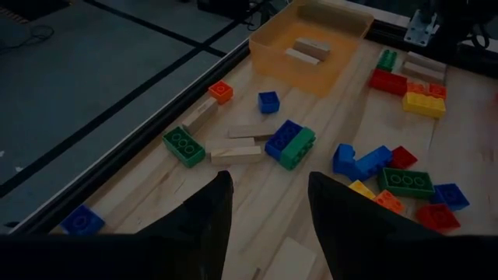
Is it accurate to tell a viewer of this photo that the green brick at pixel 182,145 sits on the left side of the small blue brick at pixel 268,102? Format: JSON
Answer: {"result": "yes"}
I want to add a text label beside the green brick at pixel 182,145 on its side facing the gripper. Should it go to the left or right of the green brick at pixel 182,145? Format: JSON
Answer: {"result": "right"}
Working up from the photo's lower edge, would the green brick at pixel 182,145 be met later than the small blue brick at pixel 268,102? Format: JSON
Answer: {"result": "no"}
